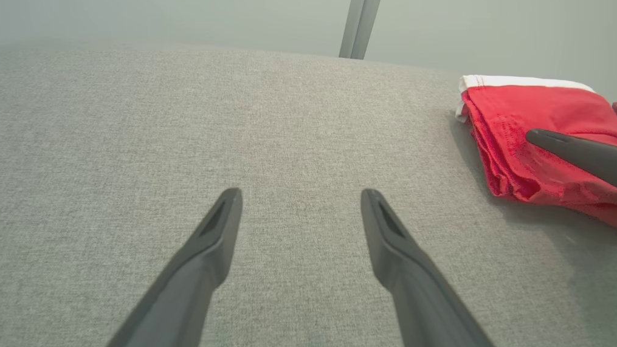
Please report the distance between the lens and pixel 563,285. (in m) Roughly is fine.

0.20

How far would I have to move to get from pixel 35,87 to pixel 74,98 in a straight line? (in m) Roughly is fine.

0.04

Distance from camera: which is greater, pixel 35,87 or pixel 39,335?

pixel 35,87

Which one is farther, camera-wise: pixel 264,320 or pixel 328,159?

pixel 328,159

Guess how far pixel 74,98 is from the lens. (in m) Roughly is fine.

0.25

How much is the distance from pixel 341,346 to pixel 264,320? (in m) Roughly is fine.

0.04

